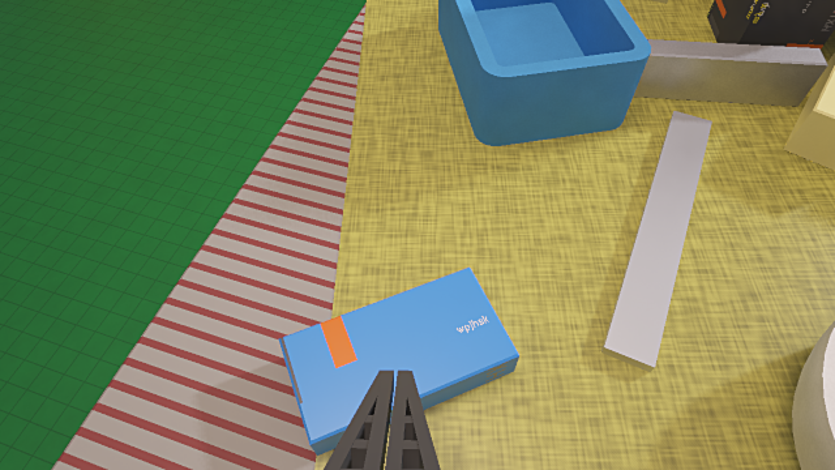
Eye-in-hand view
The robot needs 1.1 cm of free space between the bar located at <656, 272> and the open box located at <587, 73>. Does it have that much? yep
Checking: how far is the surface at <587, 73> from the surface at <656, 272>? 8.6 cm
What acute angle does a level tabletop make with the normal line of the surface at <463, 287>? 90°
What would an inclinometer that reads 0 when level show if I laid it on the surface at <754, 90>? 90°
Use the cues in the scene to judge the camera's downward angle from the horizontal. 55°
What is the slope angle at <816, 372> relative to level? 86°
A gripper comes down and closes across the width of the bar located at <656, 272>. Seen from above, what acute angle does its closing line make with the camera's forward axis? 65°
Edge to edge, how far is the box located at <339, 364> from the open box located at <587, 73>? 7.6 cm
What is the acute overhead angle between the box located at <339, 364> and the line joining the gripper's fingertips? 24°
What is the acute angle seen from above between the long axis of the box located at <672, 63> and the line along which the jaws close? 5°
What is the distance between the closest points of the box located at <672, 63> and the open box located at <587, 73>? 0.9 cm
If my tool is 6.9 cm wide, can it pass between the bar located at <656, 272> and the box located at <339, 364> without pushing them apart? nope
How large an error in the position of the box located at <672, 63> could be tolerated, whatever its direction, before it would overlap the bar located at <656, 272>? 1.3 cm
